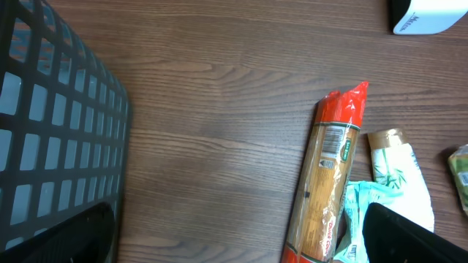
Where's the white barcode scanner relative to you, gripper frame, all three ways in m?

right by 0.282, then up by 0.072, then forward by 0.326

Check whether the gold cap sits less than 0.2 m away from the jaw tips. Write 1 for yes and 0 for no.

0

